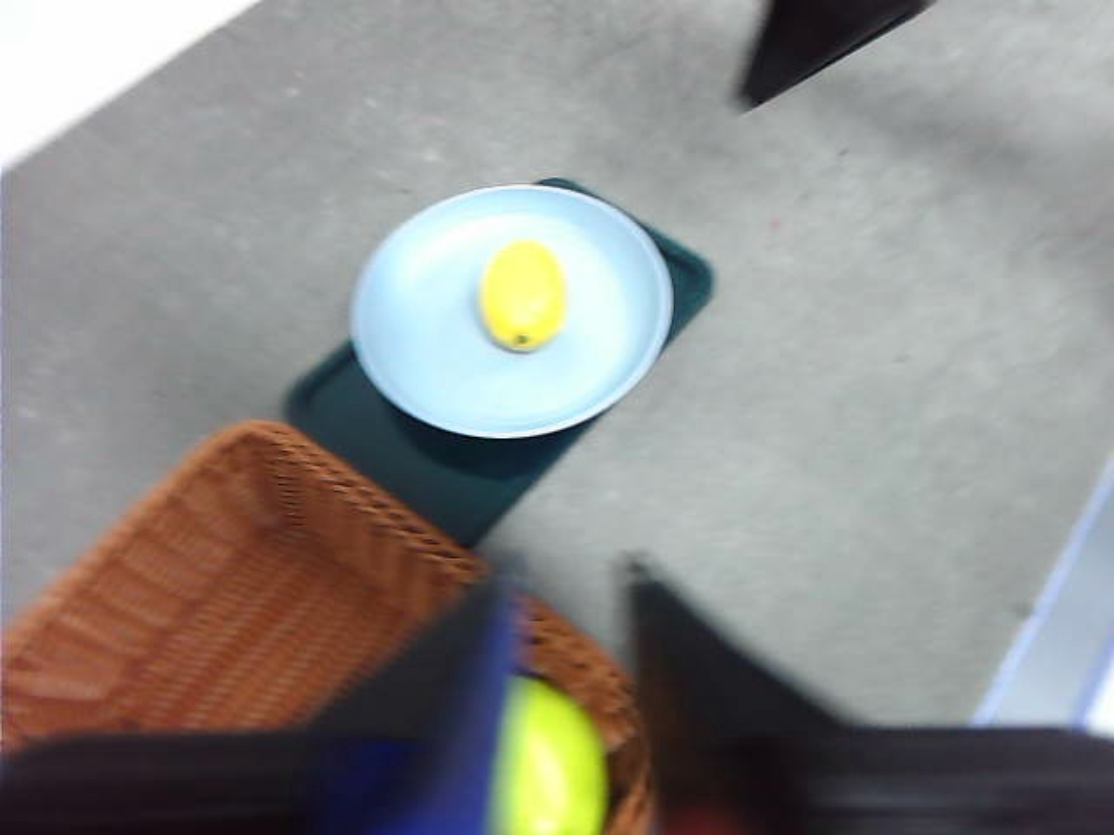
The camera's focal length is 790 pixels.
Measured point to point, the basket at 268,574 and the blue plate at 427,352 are 16.9 centimeters apart.
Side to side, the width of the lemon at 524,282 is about 5.3 centimeters.
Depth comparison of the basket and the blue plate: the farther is the blue plate.
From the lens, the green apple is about 31.7 centimeters away.
